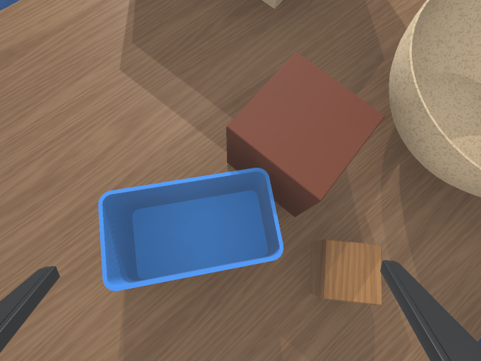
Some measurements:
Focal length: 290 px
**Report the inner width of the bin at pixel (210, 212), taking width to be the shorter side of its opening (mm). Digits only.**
38

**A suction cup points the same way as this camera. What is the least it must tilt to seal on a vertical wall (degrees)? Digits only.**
75

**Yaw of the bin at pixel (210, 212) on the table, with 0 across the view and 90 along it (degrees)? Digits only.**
10

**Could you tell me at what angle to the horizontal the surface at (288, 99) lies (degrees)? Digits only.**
0

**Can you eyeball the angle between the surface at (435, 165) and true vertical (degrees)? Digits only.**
15

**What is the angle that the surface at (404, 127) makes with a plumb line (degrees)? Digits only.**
16

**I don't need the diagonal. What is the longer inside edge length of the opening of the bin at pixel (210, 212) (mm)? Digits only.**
72

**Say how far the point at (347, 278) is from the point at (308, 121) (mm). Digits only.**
76

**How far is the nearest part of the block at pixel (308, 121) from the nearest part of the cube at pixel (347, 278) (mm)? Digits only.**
17

